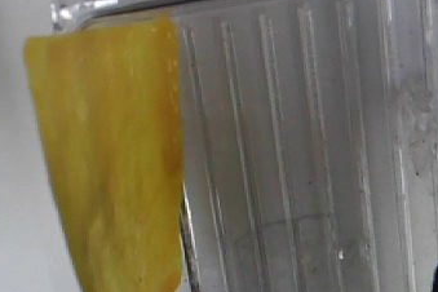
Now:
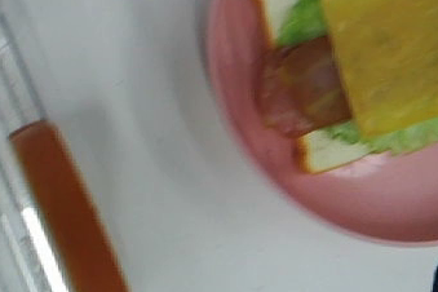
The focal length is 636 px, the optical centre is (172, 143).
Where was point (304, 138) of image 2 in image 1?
out of view
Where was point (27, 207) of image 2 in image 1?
out of view
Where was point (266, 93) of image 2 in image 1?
out of view
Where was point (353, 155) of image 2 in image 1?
out of view
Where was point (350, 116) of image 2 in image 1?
out of view
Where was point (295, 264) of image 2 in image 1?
out of view
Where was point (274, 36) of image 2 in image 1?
out of view
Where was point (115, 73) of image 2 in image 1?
out of view
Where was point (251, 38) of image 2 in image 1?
out of view
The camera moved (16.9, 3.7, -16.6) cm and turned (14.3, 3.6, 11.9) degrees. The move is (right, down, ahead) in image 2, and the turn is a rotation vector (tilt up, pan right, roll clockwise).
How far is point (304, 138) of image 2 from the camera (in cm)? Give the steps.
In image 1: out of view, so can't triangulate
Estimated depth ≈ 34.1 cm
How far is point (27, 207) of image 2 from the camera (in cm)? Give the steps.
In image 1: out of view, so can't triangulate
Estimated depth ≈ 35.3 cm
